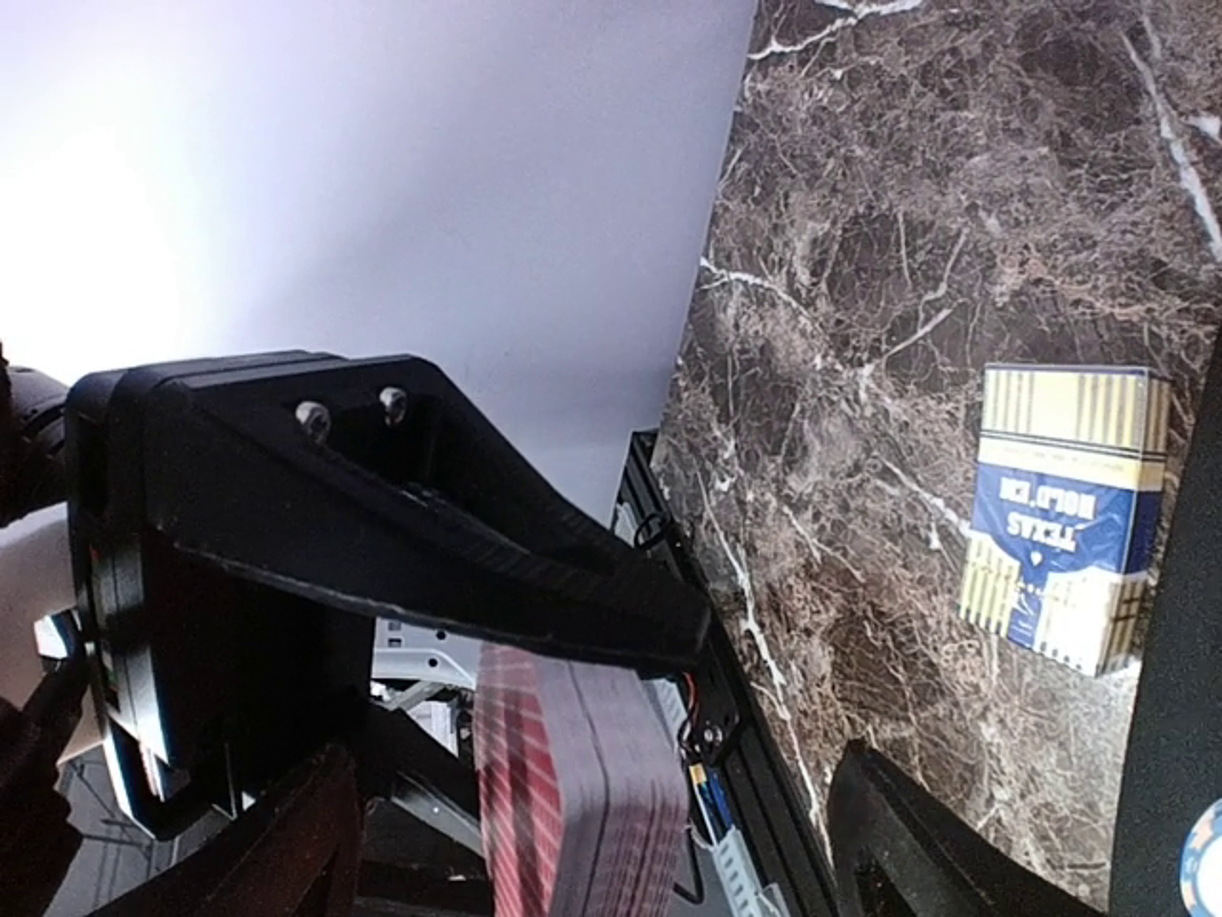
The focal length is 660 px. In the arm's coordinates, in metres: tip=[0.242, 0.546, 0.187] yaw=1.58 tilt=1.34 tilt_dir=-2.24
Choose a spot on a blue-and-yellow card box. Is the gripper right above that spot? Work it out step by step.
Blue-and-yellow card box: at (1072, 463)
Spot straight below the gripper: (595, 791)
Error right in the picture ≈ -0.013 m (measured parallel to the ground, though from here the point appears right of the landing spot)
Error up in the picture ≈ 0.063 m
Picture right, in the arm's axes = (cos(yaw), sin(yaw)) = (cos(1.58), sin(1.58)) = (-0.009, 1.000)
Picture up, in the arm's axes = (-sin(yaw), cos(yaw)) = (-1.000, -0.009)
Move = error right × picture right + error up × picture up = -0.013 × (-0.009, 1.000) + 0.063 × (-1.000, -0.009) = (-0.063, -0.014) m
Target = tip + move = (0.242, 0.546) + (-0.063, -0.014) = (0.179, 0.532) m
Distance to move = √((-0.063)² + (-0.014)²) = 0.065 m
Lined up (within 0.02 m)? 0.065 ≥ 0.02, so no
